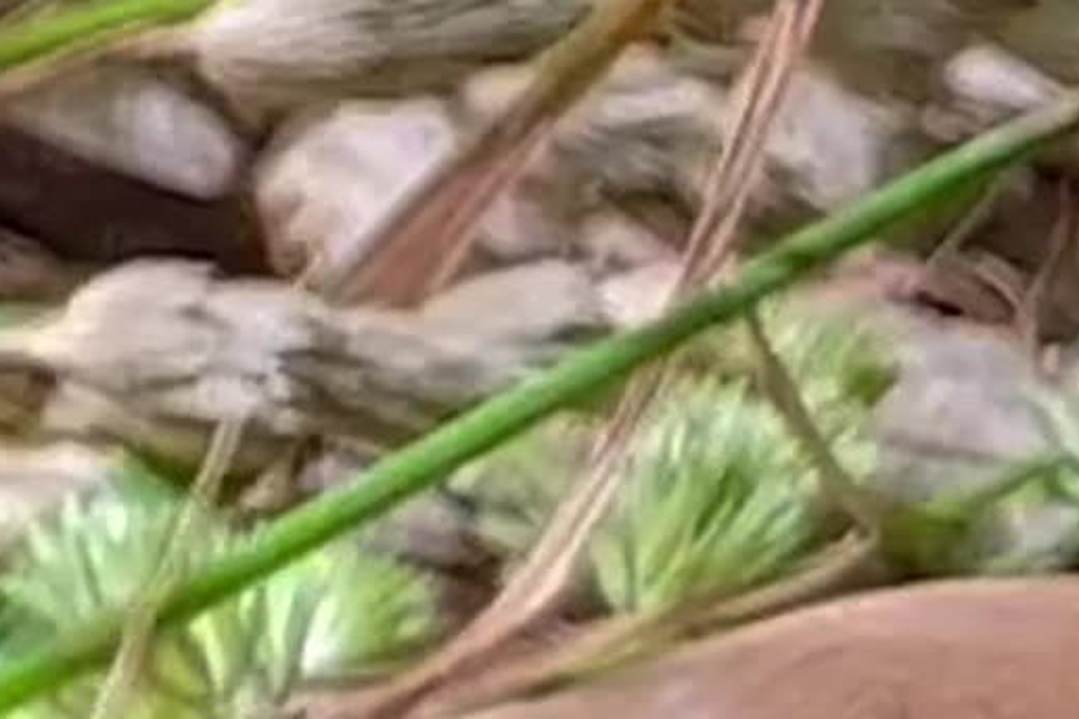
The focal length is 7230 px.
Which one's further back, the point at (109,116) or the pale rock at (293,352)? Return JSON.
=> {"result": "point at (109,116)"}
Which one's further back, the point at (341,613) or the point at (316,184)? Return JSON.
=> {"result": "point at (316,184)"}
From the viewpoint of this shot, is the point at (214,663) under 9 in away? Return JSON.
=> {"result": false}
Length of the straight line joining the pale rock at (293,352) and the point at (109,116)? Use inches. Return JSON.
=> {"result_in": 2.9}
